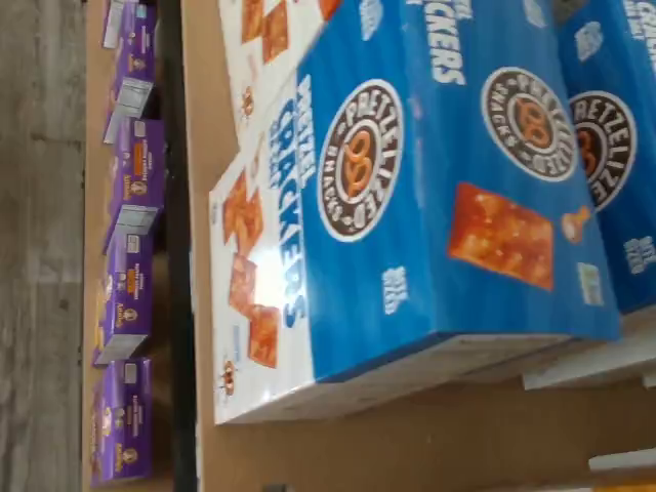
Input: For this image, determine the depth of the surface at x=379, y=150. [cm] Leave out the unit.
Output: 20.6
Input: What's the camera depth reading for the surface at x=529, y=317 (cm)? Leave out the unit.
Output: 17.4
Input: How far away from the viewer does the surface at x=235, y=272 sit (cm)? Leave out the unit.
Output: 32.3
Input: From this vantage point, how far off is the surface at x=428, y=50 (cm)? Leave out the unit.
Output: 19.7
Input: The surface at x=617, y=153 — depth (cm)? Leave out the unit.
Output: 25.9
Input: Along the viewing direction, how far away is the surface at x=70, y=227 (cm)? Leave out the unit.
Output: 107.2
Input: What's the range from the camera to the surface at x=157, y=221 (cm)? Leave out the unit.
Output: 91.8
